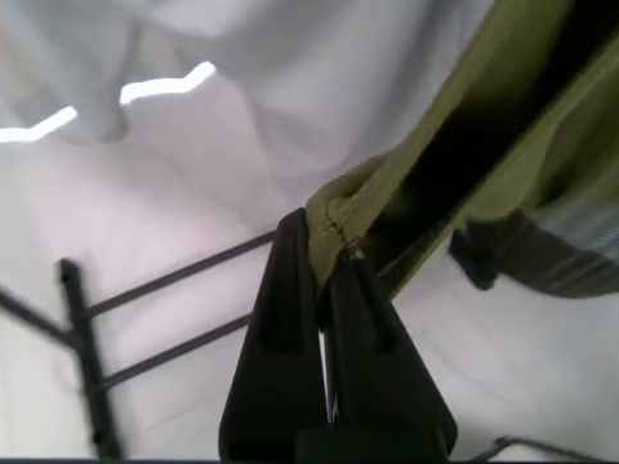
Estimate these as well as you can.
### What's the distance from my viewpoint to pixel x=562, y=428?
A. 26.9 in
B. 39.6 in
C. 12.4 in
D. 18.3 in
A

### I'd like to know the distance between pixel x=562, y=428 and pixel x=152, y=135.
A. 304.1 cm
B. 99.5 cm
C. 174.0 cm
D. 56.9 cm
B

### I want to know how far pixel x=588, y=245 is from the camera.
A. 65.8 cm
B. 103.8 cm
A

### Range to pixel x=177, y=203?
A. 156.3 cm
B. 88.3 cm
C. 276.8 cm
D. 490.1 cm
B

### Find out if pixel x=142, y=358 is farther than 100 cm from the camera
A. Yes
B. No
B

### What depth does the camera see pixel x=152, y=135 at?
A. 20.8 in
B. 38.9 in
B

